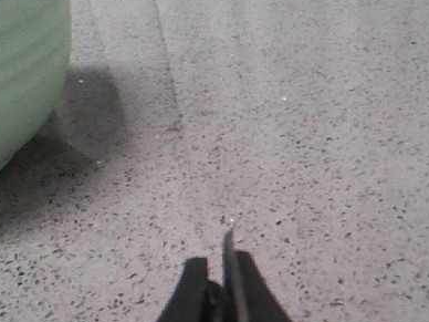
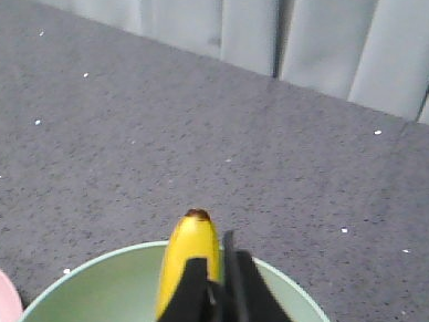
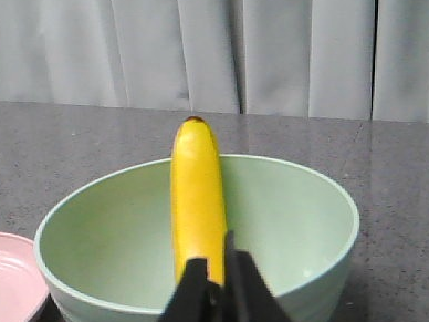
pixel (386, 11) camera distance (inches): 28.7
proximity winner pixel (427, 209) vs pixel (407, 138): pixel (427, 209)
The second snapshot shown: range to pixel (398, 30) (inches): 25.3
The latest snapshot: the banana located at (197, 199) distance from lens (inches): 15.3
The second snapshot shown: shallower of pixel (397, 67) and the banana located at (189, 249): banana located at (189, 249)
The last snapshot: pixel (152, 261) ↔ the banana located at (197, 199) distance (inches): 2.8
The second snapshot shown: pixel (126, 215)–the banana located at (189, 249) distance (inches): 8.5
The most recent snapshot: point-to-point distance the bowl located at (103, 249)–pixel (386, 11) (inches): 20.6
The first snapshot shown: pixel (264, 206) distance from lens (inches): 9.4
